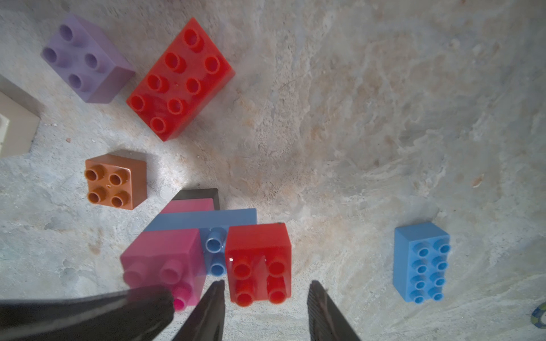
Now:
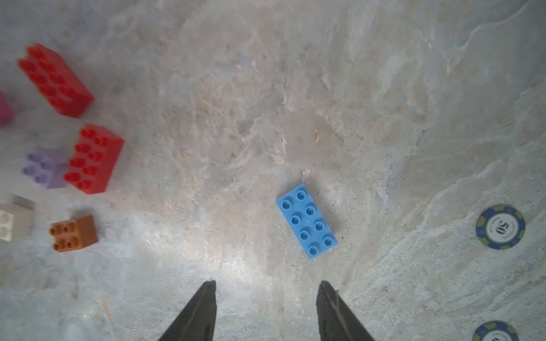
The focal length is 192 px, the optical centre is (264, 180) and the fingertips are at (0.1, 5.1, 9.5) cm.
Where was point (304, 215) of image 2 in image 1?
[429, 265]
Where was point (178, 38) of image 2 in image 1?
out of view
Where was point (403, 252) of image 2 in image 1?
[471, 309]
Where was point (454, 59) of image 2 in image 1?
out of view
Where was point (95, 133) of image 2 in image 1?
[207, 47]
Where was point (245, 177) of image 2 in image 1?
[375, 194]
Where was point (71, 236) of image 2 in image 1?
[119, 189]
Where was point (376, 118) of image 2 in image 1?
[545, 189]
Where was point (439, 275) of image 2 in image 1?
[482, 331]
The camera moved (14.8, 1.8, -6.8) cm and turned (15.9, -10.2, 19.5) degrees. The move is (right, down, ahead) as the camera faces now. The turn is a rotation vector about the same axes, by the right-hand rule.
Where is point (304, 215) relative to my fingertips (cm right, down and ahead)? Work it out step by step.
In image 1: (429, 265)
Lens distortion: small
Corrected for the turn = (429, 265) rotated by (-15.9, 10.2, -19.5) degrees = (576, 271)
Disparity in x = 576 − 304 = 272 px
Pixels from centre = 576 − 264 = 312 px
Depth = (focal length × move right − pixels from centre × move ahead) ÷ disparity = (192 × 14.8 − 312 × (-6.8)) ÷ 272 = (2841.6 − (-2121.6)) ÷ 272 = 4963.2 ÷ 272 = 18.2 cm
Right of the camera ≈ 3.8 cm
Down from the camera ≈ 3.1 cm
From the fingertips = (right, down, depth) − fingertips = (3.8, 3.1, 18.2) − (0.1, 5.1, 9.5) = (3.7, -2.0, 8.7) cm
Would the fingertips close on that exact spot? no
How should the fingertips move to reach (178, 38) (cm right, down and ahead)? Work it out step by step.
In image 1: out of view, so can't triangulate
Depth by eye ≈ 20.4 cm
Right of the camera ≈ -9.1 cm
Down from the camera ≈ -14.1 cm
From the fingertips = (right, down, depth) − fingertips = (-9.1, -14.1, 20.4) − (0.1, 5.1, 9.5) = (-9.2, -19.2, 10.9) cm
Would the fingertips close on that exact spot? no
